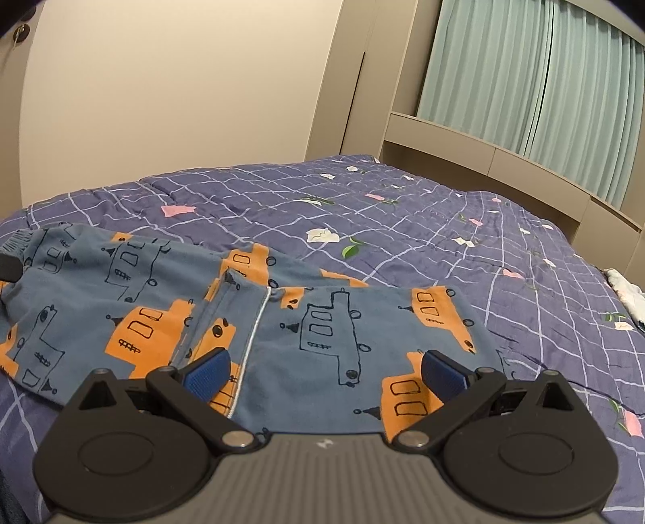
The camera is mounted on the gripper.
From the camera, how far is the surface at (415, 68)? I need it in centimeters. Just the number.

168.7

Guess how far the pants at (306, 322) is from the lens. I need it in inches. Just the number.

8.1

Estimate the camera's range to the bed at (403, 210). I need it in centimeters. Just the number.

59.7

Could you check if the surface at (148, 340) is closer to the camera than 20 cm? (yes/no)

Yes.

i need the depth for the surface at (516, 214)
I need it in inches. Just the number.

37.1

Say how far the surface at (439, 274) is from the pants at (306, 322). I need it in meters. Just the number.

0.219

